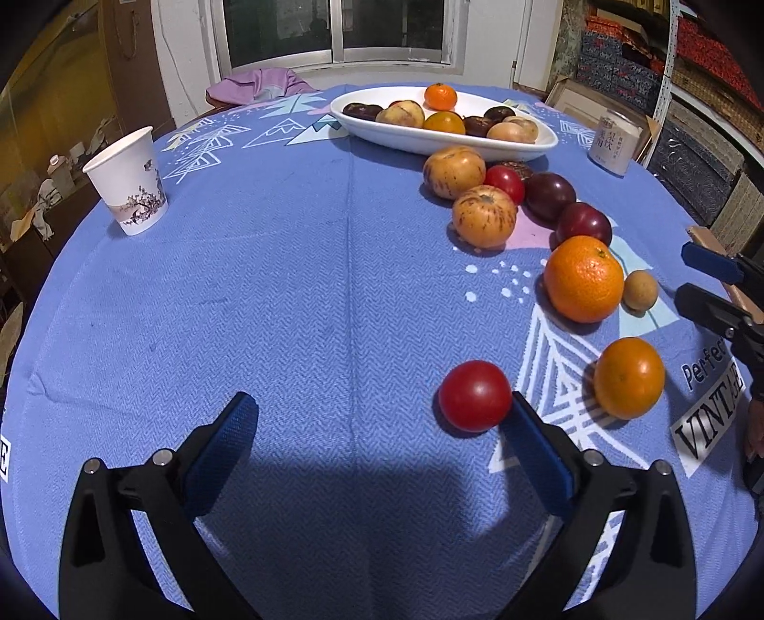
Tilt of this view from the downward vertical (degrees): 37
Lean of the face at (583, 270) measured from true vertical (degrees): 50
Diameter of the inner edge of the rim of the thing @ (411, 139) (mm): 244
